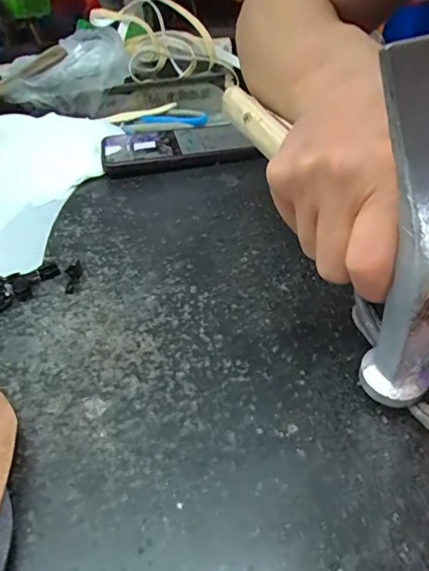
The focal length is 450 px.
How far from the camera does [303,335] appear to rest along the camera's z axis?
25.0cm

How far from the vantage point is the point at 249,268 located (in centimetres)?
30.1

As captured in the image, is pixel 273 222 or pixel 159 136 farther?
pixel 159 136

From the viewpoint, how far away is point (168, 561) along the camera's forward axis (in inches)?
6.47

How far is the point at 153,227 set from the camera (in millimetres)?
352

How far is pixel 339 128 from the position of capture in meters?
0.19

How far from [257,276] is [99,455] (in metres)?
0.15

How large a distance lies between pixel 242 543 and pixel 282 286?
0.16 m

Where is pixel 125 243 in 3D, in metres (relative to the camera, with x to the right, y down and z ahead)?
(-0.066, -0.031, 0.336)

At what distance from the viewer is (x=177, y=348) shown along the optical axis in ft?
0.82

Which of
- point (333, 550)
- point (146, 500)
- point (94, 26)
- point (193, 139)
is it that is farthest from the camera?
point (94, 26)

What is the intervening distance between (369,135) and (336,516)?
0.485 feet

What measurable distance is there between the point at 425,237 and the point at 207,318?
0.14m

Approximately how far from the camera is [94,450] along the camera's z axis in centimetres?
20.4

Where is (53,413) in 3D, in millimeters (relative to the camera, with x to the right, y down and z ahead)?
(-79, 63, 220)

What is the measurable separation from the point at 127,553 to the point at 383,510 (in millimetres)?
98

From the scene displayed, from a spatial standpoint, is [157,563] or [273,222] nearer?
[157,563]

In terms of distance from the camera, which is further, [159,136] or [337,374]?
[159,136]

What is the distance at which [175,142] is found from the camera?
450 millimetres

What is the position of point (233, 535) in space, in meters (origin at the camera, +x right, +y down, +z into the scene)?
(0.007, 0.095, 0.170)

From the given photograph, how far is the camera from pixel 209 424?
209 millimetres

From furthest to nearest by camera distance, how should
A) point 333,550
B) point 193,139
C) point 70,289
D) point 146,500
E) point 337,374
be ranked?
point 193,139 → point 70,289 → point 337,374 → point 146,500 → point 333,550
